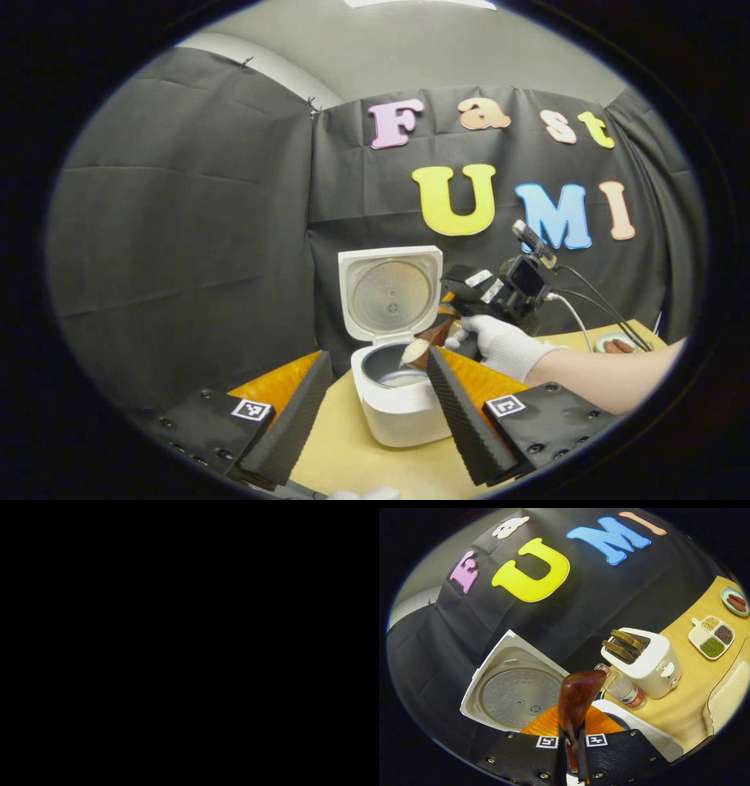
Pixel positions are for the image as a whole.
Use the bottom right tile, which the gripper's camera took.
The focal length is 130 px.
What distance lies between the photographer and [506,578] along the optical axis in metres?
0.44

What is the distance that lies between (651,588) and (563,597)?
0.38 metres

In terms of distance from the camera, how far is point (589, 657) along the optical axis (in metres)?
0.57

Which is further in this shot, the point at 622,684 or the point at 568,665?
the point at 568,665

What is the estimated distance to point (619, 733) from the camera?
0.200 ft

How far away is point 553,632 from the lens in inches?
21.14

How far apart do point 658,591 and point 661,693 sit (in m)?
0.46

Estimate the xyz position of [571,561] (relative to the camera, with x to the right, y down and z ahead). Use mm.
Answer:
(22, -392, 387)

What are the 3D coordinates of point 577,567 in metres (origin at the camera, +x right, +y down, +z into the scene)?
(0.048, -0.362, 0.396)

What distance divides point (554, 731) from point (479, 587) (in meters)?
0.75

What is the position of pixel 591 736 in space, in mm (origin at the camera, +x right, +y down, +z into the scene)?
(18, 70, 64)

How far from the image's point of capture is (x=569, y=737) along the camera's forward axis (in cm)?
8.0

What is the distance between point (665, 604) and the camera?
1.272 ft

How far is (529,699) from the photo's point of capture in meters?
0.20

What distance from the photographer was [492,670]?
0.17 m

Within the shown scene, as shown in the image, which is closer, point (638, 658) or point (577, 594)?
point (638, 658)

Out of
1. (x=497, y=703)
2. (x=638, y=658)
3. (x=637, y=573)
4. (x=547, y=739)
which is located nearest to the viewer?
(x=547, y=739)

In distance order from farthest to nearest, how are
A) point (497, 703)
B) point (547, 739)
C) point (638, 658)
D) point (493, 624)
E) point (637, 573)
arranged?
point (493, 624) → point (637, 573) → point (638, 658) → point (497, 703) → point (547, 739)

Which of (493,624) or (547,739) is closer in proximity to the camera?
(547,739)

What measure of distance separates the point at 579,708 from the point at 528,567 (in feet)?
1.88

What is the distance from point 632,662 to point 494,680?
10.78 inches

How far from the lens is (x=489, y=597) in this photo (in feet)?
1.63

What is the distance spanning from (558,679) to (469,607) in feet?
2.22
